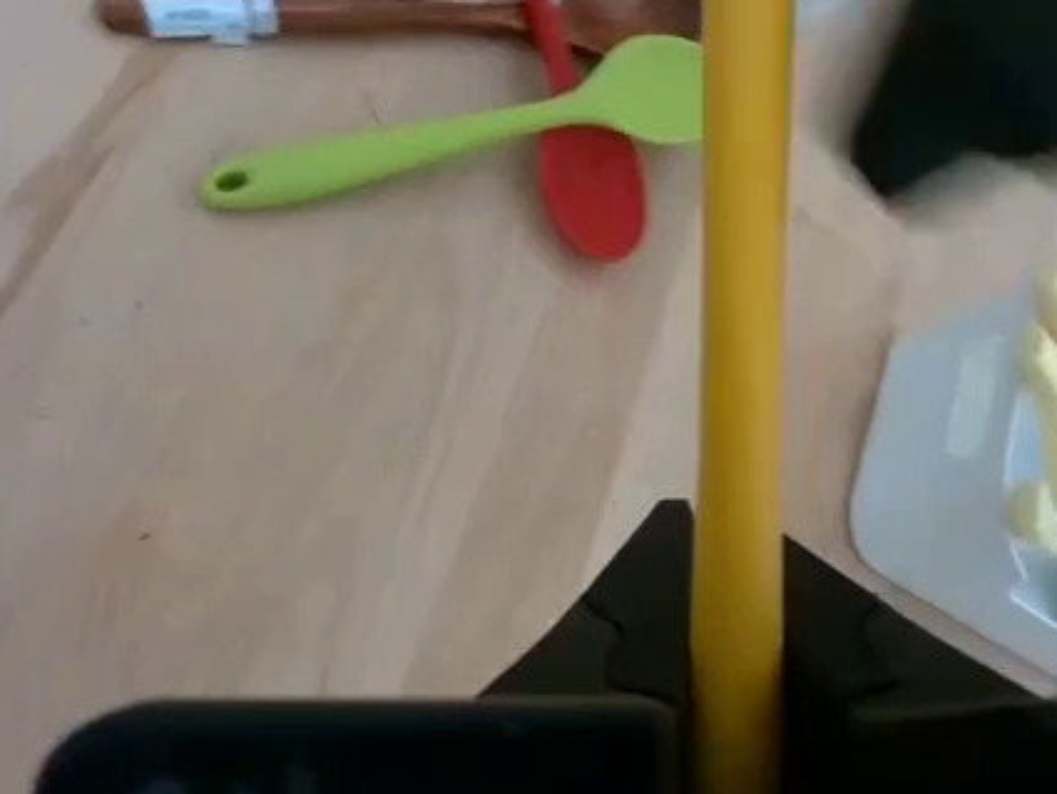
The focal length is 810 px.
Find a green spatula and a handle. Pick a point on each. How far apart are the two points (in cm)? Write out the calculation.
Green spatula: at (637, 100), depth ~ 31.0 cm
Handle: at (294, 175), depth ~ 25.0 cm
Difference across the image ~ 11.8 cm
Depth difference = 31.0 - 25.0 = 6.0 cm
Total distance = sqrt(difference across the image**2 + depth difference**2) = sqrt(11.8**2 + 6.0**2) = 13.2 cm
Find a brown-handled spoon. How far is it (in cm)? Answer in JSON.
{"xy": [625, 3], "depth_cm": 33.3}
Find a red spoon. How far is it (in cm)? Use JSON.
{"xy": [593, 177], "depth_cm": 30.6}
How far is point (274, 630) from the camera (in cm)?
23.5
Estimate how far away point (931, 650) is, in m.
0.065
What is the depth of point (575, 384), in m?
0.302
